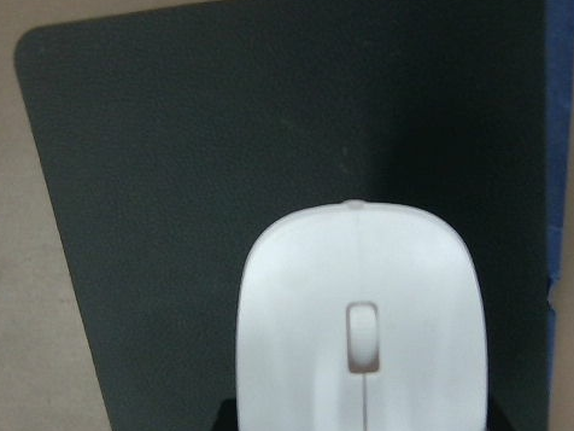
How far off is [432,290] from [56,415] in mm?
164

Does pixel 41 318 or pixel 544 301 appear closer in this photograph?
pixel 544 301

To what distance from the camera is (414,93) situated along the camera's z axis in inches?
6.72

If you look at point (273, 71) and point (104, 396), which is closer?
point (273, 71)

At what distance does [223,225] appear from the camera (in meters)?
0.190

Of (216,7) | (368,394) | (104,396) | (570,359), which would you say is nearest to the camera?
(368,394)

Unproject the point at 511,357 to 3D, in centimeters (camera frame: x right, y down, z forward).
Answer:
(7.9, 5.0, 19.2)

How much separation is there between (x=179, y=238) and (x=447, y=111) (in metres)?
0.097

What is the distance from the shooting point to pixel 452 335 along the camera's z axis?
130 millimetres

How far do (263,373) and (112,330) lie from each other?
0.302ft

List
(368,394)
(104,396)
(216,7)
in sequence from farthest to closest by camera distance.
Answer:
1. (104,396)
2. (216,7)
3. (368,394)

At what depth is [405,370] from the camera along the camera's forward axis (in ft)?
0.431

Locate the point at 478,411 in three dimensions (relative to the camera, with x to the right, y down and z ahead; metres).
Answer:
(0.046, 0.047, 0.131)

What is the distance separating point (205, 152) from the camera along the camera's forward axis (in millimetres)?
183

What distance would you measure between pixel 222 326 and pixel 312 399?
0.241 ft

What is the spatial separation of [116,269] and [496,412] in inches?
5.16

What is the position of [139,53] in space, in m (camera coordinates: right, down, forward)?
(-0.046, -0.050, 0.177)

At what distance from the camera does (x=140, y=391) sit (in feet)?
0.696

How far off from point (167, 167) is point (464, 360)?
111 millimetres

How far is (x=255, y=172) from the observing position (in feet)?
0.602

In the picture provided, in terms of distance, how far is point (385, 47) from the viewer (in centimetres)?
16.8

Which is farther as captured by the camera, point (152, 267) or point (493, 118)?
point (152, 267)

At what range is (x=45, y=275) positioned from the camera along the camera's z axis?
8.01 inches
